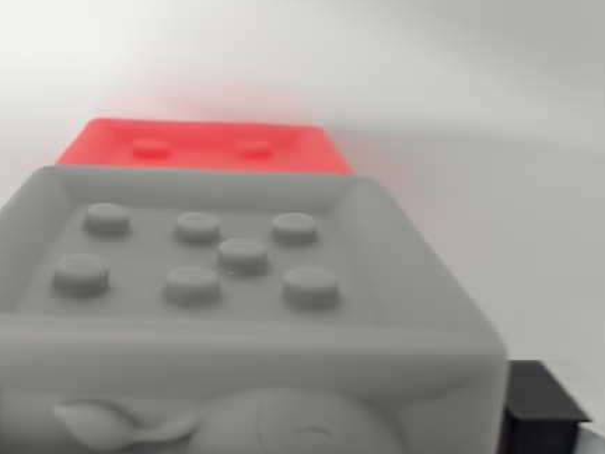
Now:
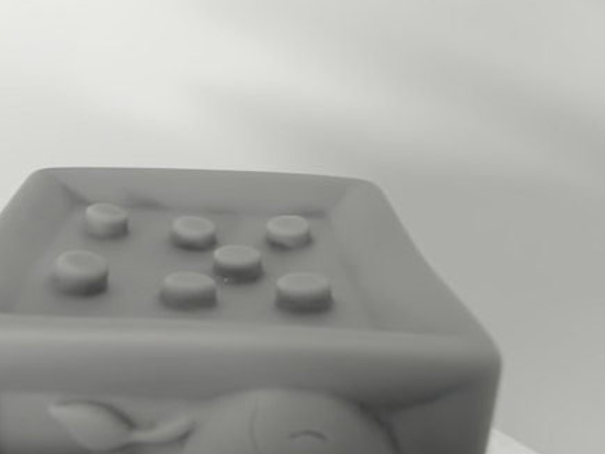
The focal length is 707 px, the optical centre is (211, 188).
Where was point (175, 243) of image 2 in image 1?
moved
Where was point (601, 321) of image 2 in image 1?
out of view
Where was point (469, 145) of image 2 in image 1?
out of view
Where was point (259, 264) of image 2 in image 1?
moved
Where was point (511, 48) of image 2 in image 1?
out of view
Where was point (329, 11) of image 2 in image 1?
out of view
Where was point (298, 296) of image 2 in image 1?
moved
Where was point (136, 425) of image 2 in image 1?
moved
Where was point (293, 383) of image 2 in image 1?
moved
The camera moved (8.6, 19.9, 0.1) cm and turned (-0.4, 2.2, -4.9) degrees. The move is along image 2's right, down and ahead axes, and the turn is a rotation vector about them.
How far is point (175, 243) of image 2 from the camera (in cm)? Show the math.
Same point in image 1: it moved, so can't triangulate
Depth ~ 9.1 cm
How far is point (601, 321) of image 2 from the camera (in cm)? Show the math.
Same point in image 1: out of view, so can't triangulate
Depth ~ 24.0 cm
